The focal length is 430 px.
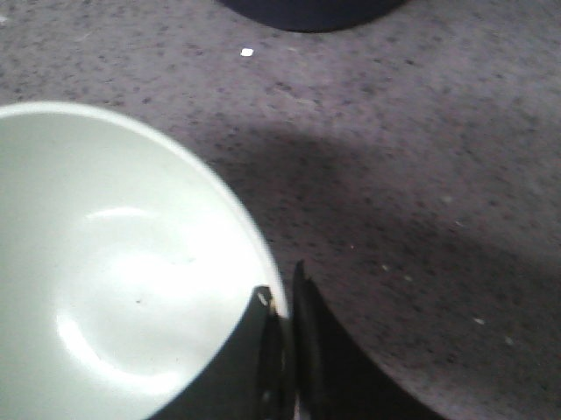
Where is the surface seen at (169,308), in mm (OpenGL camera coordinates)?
(-36, -36, -143)

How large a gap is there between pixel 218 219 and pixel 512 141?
0.483ft

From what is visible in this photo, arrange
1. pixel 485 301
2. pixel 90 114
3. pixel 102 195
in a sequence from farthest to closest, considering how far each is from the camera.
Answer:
pixel 485 301 > pixel 102 195 > pixel 90 114

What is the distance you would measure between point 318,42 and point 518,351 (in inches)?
6.79

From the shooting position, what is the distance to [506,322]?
192mm

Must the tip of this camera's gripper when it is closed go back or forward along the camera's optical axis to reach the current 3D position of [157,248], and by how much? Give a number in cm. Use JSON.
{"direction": "forward", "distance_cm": 2.7}

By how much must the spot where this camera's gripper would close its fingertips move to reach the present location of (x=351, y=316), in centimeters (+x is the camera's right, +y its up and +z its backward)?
(3.2, -2.3, -8.9)

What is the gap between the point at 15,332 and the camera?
14.3cm

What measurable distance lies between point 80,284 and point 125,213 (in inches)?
1.17

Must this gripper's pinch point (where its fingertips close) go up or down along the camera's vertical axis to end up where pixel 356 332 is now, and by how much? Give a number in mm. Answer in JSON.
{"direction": "down", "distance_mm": 30}

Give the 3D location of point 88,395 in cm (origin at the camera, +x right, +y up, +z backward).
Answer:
(-6.2, -6.4, -14.4)

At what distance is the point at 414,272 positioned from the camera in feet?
0.66

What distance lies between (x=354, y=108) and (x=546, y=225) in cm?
10.1

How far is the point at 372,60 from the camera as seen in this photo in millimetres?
216

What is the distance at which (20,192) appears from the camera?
0.13 m

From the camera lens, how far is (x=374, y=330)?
20.2 cm

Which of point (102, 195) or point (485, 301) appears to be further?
point (485, 301)

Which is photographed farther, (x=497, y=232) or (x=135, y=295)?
(x=497, y=232)

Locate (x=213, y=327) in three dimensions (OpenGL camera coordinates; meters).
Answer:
(-0.021, -0.041, -0.140)

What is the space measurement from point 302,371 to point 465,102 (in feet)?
0.54

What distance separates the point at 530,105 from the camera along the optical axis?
0.20 m

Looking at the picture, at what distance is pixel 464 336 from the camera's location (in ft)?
0.64

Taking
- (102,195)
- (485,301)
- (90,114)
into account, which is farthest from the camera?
(485,301)

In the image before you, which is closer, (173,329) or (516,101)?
(173,329)

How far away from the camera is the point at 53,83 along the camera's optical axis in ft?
0.82

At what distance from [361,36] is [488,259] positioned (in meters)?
0.12

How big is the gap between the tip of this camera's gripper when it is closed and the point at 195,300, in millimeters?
39
